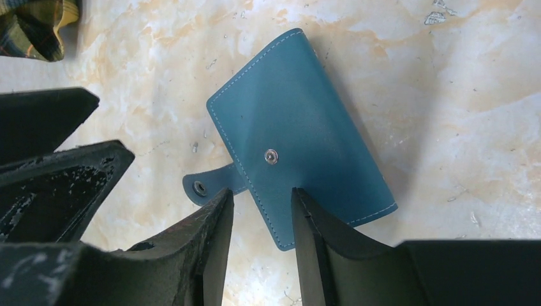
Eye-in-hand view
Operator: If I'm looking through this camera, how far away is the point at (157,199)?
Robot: 24.6 centimeters.
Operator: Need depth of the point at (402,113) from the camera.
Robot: 13.5 centimeters.
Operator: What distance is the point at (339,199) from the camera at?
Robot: 13.6 centimeters.
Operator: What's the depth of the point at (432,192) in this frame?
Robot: 13.0 centimeters.
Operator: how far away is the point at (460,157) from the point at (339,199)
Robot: 5.7 centimeters.
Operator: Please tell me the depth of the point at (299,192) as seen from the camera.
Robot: 13.3 centimeters.
